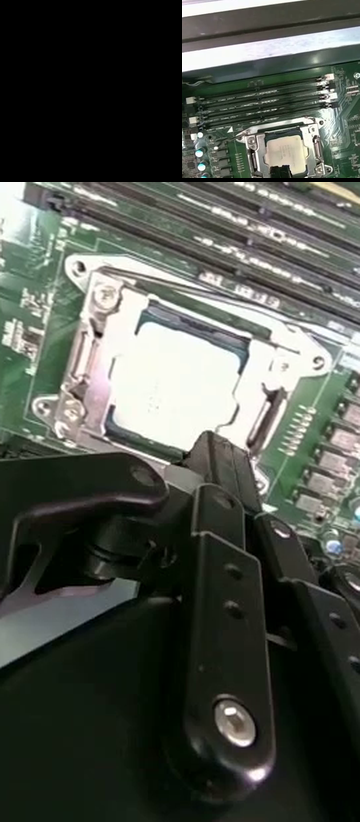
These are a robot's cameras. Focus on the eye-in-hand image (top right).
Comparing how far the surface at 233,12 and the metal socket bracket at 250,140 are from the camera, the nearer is the surface at 233,12.
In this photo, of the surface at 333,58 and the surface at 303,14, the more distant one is the surface at 333,58.
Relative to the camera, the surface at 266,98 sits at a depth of 22 centimeters.
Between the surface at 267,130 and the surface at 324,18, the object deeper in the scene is the surface at 267,130.
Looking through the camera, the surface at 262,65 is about 17 centimeters away.
